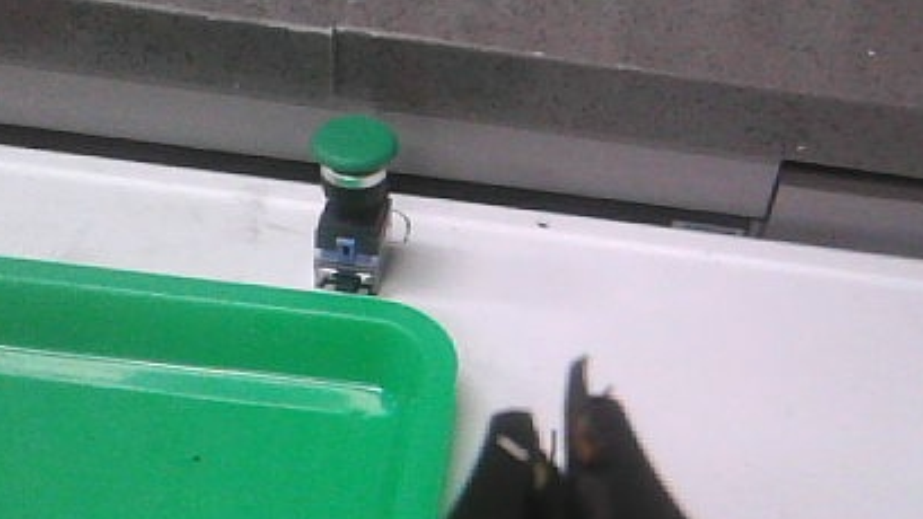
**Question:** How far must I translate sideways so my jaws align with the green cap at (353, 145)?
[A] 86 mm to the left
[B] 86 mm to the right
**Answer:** [A]

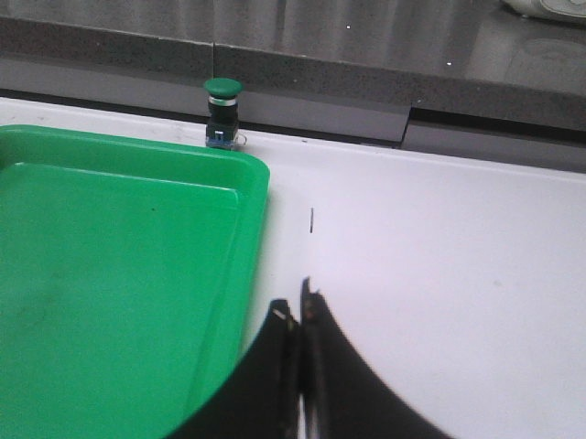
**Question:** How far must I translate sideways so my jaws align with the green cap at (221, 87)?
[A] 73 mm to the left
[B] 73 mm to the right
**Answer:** [A]

